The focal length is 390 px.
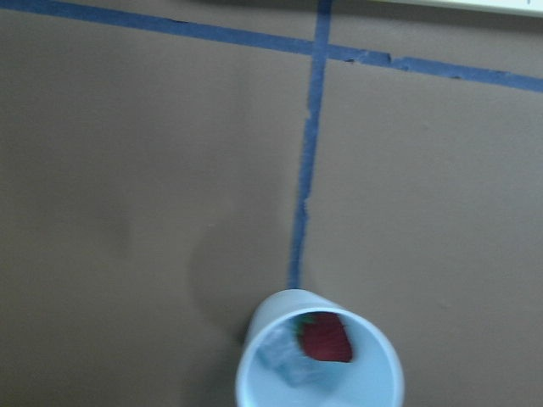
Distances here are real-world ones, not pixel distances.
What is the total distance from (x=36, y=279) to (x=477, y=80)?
12.85 inches

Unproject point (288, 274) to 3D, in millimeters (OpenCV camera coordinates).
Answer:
(11, 46, 268)

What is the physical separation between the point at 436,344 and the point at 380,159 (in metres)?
0.136

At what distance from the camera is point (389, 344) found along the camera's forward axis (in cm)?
27.5

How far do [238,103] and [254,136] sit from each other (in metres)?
0.024

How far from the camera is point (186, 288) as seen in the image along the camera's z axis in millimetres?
263

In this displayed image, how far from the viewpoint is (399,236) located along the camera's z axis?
273 millimetres

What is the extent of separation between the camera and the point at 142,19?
0.842ft

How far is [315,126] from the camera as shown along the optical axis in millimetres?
267

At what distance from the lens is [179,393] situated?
0.864ft

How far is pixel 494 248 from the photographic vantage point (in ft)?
0.914

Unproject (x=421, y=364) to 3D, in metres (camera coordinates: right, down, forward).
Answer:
(0.104, 0.111, 0.276)

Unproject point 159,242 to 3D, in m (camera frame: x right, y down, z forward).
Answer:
(-0.075, 0.024, 0.261)

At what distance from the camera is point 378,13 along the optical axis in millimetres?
269

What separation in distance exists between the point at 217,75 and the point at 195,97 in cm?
2.1

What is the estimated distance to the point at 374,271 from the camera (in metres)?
0.272

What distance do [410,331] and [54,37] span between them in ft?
1.009

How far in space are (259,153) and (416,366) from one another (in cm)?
18.4
